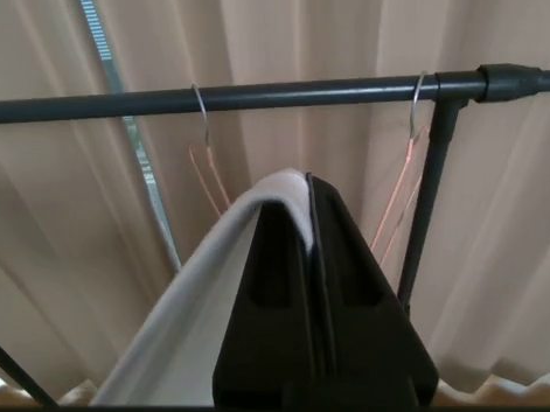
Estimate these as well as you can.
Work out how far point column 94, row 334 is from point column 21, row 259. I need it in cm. 32.2 centimeters.
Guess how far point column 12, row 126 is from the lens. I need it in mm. 589 millimeters.
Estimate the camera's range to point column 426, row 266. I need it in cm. 84.1 centimeters.
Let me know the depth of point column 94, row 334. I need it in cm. 104.8 centimeters.
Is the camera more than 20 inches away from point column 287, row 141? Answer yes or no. Yes.
